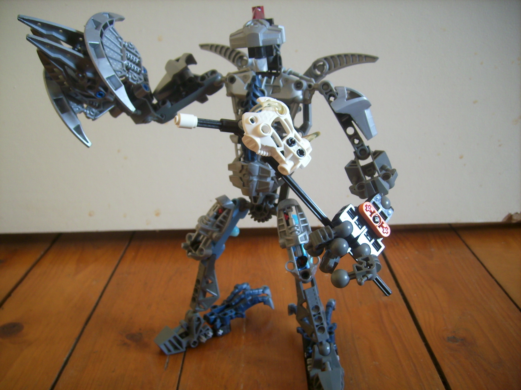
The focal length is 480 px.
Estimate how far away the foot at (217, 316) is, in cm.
41.1
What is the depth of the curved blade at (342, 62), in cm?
32.5
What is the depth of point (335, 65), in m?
0.320
